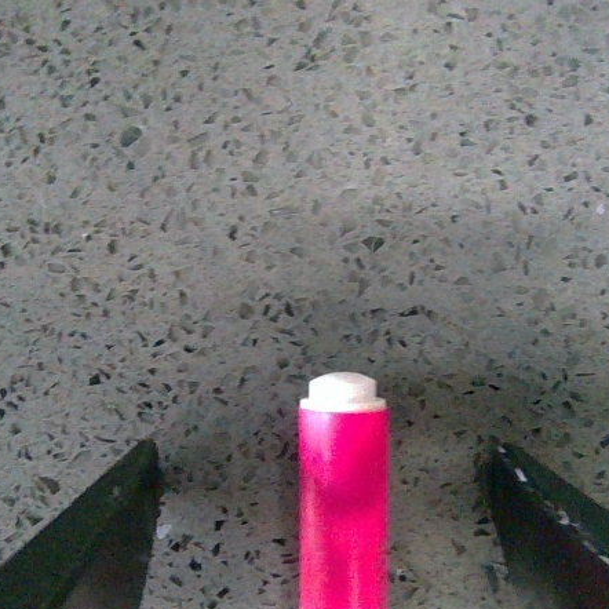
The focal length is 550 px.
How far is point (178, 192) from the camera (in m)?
0.108
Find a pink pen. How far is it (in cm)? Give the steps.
Position in the image: (342, 419)
Endpoints: (301, 516), (386, 516)
Size in the image = 386 - 301 = 85 px
Actual size: about 1.5 cm
Distance = focal length * actual size / size in the image = 550 * 1.5 / 85 = 9.7 cm
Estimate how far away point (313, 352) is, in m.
0.105
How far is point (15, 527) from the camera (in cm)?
10.7
